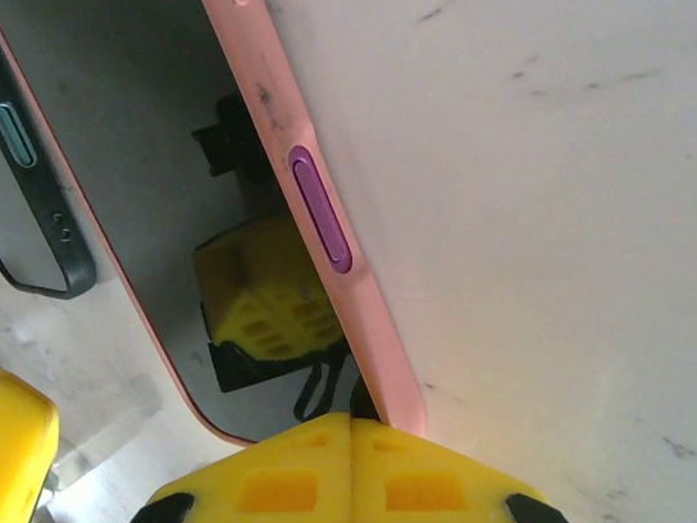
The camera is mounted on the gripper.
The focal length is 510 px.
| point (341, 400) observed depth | 95mm |
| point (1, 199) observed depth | 163mm |
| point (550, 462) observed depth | 81mm |
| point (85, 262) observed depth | 159mm |
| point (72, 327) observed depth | 206mm |
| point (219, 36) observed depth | 75mm |
